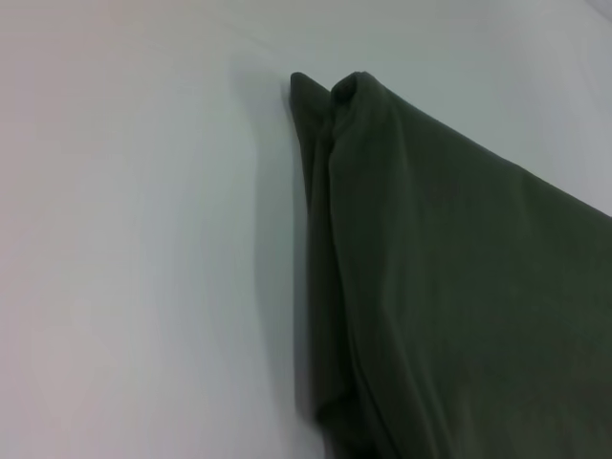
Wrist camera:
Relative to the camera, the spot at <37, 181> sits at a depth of 18.9 centimetres.
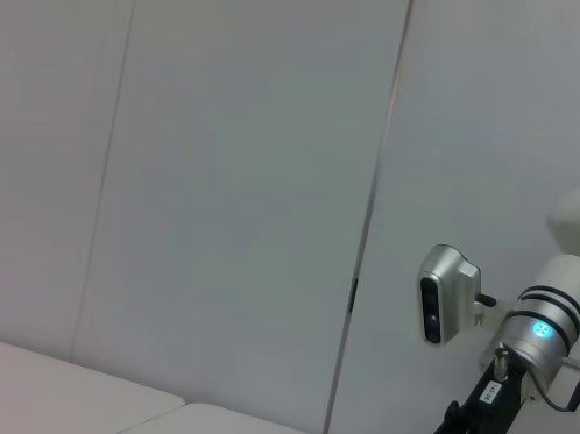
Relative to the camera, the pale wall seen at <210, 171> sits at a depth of 86.5 centimetres.
